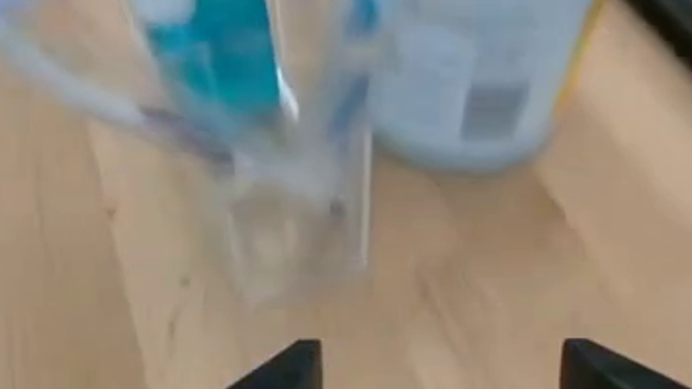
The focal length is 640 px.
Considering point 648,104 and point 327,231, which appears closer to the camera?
point 327,231

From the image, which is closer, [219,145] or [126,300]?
[126,300]

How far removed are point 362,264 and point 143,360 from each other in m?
0.093

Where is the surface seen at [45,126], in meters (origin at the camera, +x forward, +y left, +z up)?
(0.312, 0.142, 0.032)

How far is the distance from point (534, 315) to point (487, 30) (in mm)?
111

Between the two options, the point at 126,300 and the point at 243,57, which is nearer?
the point at 126,300

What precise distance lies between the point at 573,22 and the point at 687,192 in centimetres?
10.9

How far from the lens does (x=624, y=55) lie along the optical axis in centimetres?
34.0

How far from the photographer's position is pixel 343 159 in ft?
0.974

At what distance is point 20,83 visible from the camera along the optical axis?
331 millimetres

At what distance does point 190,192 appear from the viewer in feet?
0.942

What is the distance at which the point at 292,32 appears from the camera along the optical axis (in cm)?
35.3

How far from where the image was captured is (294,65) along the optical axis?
335 millimetres

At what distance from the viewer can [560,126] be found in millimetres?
308

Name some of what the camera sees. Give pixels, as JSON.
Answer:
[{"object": "tall clear cylinder", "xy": [505, 18]}]

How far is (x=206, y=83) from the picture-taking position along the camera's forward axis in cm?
27.4

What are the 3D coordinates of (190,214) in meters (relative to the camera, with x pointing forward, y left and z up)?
(0.279, 0.067, -0.009)

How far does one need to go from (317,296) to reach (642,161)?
16.7 cm
